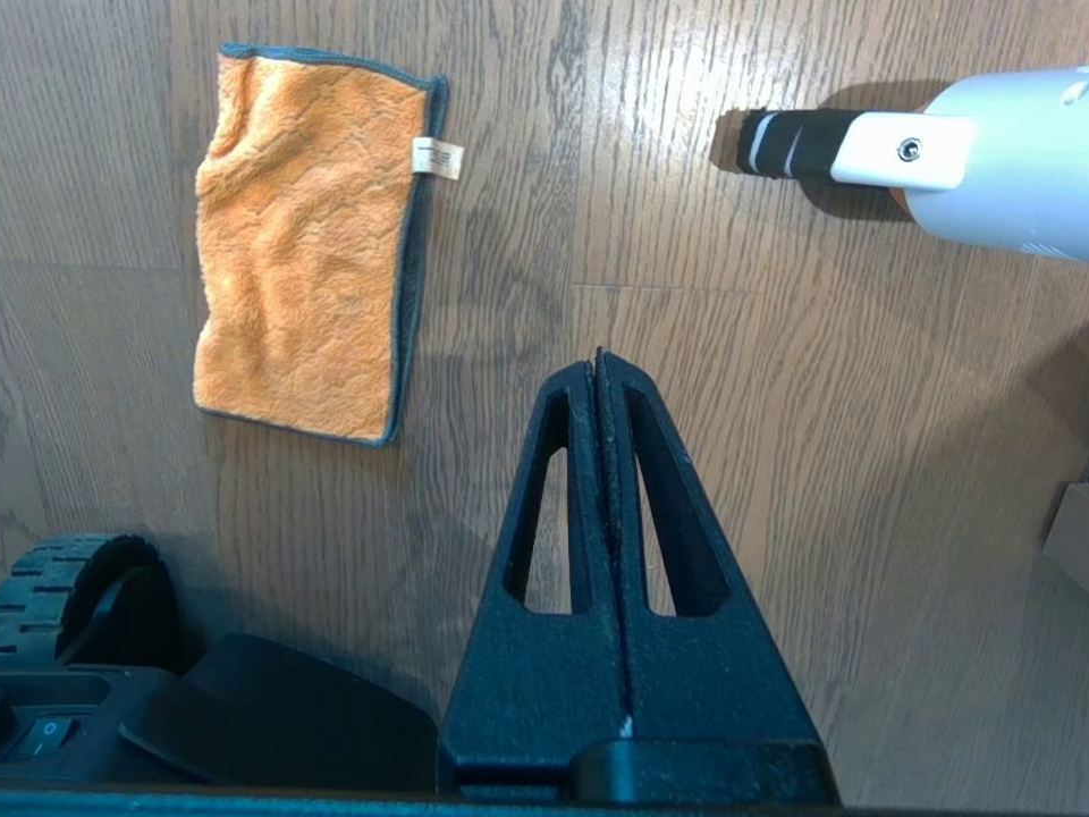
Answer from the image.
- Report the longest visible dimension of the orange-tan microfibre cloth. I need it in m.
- about 0.235 metres
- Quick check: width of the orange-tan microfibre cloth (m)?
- about 0.139 metres
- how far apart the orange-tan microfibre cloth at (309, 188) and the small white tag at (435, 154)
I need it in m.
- about 0.080 metres
